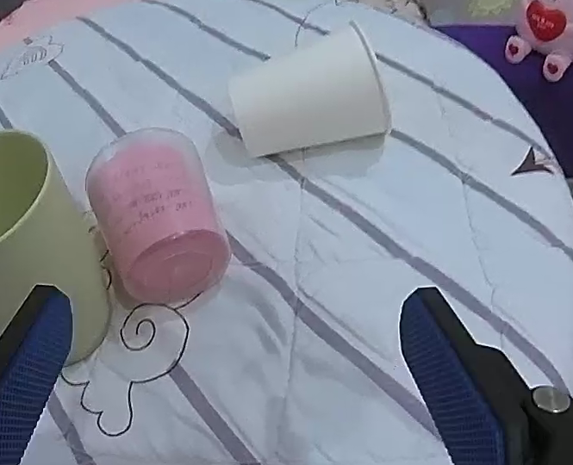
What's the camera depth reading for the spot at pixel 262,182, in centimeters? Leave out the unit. 31.1
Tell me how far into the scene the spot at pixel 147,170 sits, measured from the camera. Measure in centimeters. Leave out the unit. 24.4
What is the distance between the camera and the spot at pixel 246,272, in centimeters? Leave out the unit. 27.1
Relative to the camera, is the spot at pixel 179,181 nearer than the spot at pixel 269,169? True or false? true
